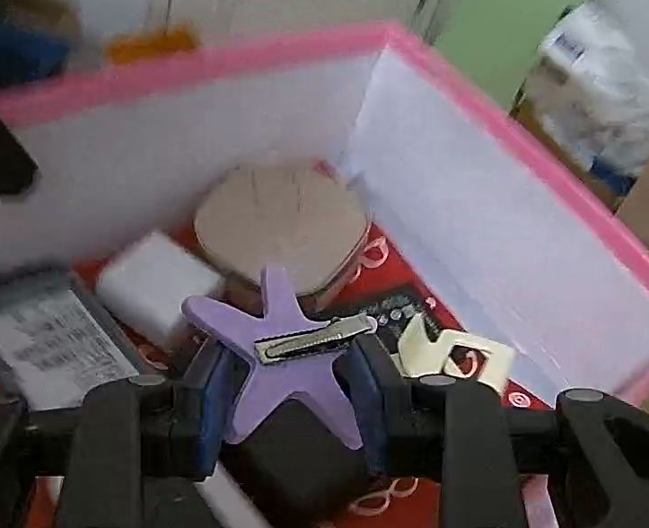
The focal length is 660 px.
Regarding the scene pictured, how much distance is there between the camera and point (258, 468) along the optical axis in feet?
0.800

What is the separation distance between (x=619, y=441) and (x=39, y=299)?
248 millimetres

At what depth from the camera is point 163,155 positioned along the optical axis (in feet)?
0.979

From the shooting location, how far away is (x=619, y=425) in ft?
0.273

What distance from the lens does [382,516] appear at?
246 millimetres

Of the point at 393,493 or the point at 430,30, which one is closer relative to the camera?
the point at 393,493

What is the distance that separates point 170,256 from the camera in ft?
0.979

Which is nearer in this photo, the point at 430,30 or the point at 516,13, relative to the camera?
the point at 516,13

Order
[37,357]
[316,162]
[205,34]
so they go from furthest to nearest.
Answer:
[205,34]
[316,162]
[37,357]

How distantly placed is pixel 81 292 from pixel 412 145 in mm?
173

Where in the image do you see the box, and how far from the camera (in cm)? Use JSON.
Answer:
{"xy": [567, 192], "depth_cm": 26.1}

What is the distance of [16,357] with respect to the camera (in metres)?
0.244

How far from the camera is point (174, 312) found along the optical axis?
0.924 ft

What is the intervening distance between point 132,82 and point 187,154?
56mm

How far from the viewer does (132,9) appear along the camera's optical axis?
1287mm

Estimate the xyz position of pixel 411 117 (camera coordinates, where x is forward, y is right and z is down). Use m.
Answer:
(0.319, 0.043, -0.071)

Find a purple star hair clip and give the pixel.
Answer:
[289, 354]

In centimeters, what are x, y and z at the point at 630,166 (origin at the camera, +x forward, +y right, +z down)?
(123.1, 61.7, -18.3)

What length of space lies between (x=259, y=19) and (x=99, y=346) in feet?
4.470
